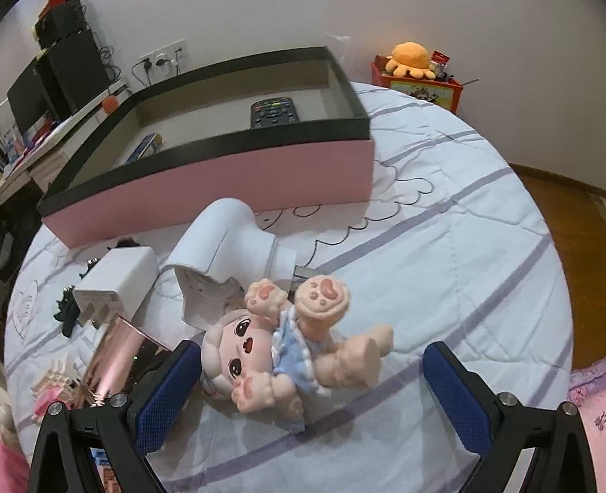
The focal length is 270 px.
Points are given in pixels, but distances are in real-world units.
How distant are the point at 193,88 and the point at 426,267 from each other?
35.4 centimetres

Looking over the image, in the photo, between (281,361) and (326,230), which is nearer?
(281,361)

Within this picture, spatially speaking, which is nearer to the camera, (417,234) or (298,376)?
(298,376)

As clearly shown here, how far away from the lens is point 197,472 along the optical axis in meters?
0.082

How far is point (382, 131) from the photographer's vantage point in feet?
0.725

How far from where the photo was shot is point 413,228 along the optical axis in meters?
0.151

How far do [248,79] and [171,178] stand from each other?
23.1 cm

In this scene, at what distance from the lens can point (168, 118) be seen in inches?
12.13

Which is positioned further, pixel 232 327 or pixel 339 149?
pixel 339 149

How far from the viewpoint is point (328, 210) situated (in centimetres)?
16.9

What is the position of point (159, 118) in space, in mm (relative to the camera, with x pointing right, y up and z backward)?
(-210, 191, -317)

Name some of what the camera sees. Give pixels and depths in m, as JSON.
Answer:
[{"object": "rose-gold cup", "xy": [118, 357], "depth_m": 0.084}, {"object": "small doll", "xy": [273, 353], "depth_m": 0.085}, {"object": "orange plush", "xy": [411, 58], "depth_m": 0.723}]

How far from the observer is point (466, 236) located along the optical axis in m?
0.143

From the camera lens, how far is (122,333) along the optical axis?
9.0 centimetres

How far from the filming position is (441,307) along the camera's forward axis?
11.9 cm

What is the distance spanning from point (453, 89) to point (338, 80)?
0.874 metres

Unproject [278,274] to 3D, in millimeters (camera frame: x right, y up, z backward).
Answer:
(-11, -12, -116)

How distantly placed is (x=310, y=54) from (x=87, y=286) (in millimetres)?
335
